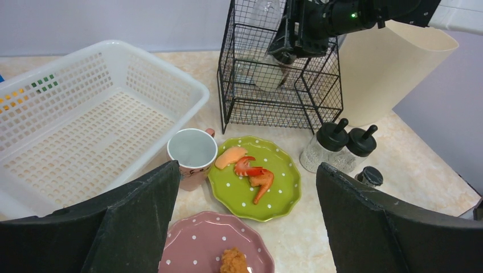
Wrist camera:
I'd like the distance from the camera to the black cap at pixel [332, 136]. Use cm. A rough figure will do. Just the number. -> 49
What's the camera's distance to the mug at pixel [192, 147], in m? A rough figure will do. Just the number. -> 0.45
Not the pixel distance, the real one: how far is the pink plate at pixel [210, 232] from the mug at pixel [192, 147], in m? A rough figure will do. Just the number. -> 0.15
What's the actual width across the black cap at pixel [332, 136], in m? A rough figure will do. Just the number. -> 0.06
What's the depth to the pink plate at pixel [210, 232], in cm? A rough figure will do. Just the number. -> 41
